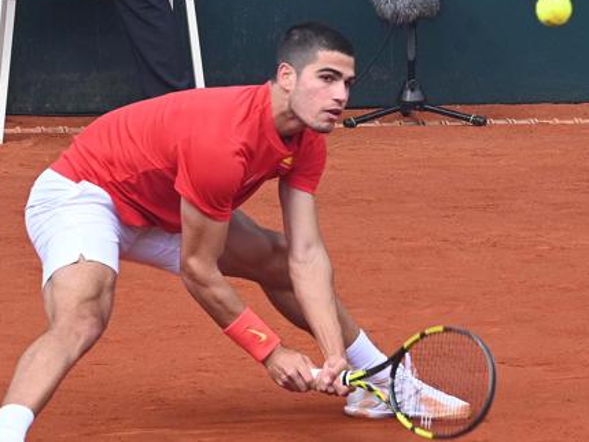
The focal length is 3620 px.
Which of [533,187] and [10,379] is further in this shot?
[533,187]

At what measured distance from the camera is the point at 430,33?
20.7 m

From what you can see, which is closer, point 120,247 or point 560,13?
point 120,247

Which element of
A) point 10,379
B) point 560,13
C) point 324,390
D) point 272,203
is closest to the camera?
point 324,390

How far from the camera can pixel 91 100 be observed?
20.5 m

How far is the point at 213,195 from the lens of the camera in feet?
29.1

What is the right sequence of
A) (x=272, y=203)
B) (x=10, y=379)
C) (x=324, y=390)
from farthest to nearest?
(x=272, y=203) > (x=10, y=379) > (x=324, y=390)

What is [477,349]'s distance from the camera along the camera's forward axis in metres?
10.4

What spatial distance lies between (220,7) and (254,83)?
50 centimetres

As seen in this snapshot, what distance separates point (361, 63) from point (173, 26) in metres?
2.85

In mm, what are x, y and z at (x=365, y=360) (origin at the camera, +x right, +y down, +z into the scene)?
(196, 382, 9921)

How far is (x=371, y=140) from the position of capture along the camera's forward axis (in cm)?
1930

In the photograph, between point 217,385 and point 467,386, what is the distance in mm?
930

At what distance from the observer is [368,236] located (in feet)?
48.0

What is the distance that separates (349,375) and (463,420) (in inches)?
13.9

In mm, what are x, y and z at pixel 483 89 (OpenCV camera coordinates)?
(1098, -760, 20982)

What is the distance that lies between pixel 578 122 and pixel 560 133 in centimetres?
71

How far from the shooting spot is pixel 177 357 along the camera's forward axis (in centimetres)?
1109

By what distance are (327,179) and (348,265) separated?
11.8 feet

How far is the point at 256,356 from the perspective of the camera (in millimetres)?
9016

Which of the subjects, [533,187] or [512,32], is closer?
[533,187]

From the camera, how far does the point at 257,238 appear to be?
32.1ft

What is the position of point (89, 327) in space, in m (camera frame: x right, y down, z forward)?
(-0.50, 0.26, 8.85)
